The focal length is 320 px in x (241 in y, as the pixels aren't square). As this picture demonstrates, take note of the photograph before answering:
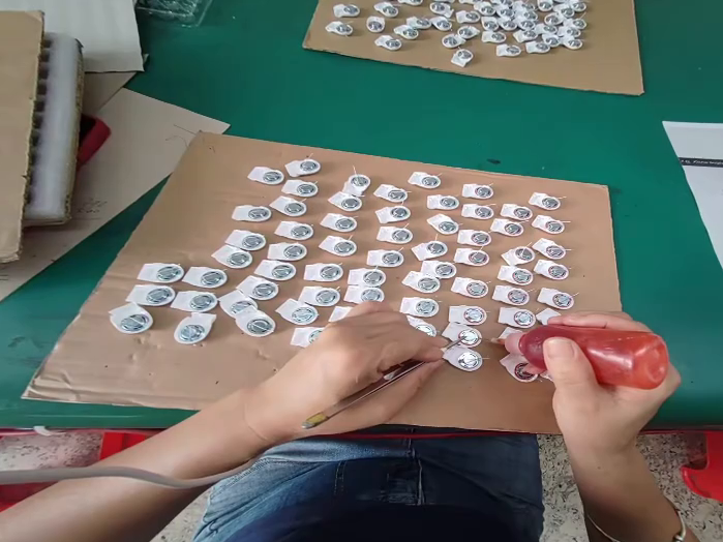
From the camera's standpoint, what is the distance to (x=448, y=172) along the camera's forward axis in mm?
325

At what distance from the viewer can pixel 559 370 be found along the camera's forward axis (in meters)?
0.141

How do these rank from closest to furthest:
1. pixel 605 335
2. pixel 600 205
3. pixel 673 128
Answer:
pixel 605 335
pixel 600 205
pixel 673 128

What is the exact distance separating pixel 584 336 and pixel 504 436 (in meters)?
0.310

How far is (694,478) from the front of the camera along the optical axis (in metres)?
0.710

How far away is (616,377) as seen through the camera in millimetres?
128

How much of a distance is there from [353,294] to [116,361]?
0.563 ft

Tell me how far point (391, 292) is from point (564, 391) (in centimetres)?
15.8

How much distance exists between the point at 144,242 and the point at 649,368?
370mm

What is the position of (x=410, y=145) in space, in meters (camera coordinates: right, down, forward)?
(0.056, -0.179, 0.361)

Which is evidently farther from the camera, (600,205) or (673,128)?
(673,128)

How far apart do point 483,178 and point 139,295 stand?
0.323m

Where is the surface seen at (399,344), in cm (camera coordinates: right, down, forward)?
(2.1, 5.2, 16.9)

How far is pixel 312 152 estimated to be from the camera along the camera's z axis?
1.135 feet

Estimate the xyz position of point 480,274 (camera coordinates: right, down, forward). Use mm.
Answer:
(103, 3, 265)

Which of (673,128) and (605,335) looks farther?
(673,128)

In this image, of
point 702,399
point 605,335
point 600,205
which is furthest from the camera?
point 600,205

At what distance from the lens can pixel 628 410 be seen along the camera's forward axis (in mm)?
135

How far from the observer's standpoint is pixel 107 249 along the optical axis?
1.059 ft

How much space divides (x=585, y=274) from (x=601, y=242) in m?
0.051

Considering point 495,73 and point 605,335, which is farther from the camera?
point 495,73

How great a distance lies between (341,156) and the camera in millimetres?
342

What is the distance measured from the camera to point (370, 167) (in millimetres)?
337
